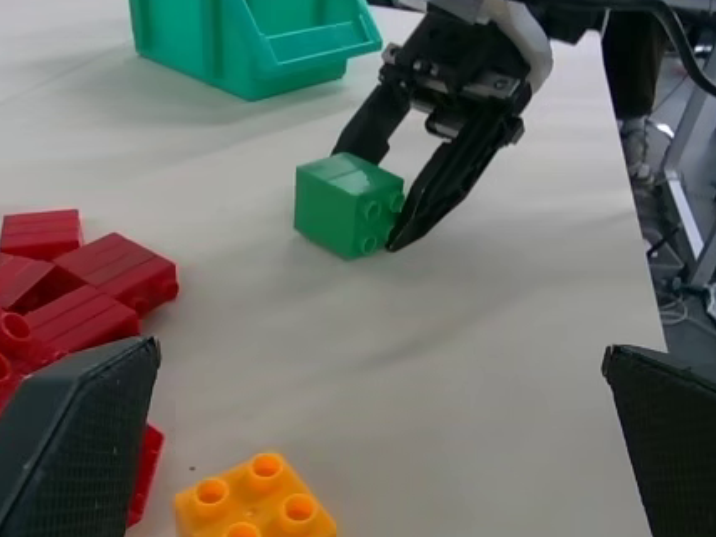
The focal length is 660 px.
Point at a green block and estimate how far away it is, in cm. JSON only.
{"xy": [348, 203], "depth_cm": 27.8}
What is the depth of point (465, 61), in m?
0.288
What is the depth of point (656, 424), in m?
0.087
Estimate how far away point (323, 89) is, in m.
0.465
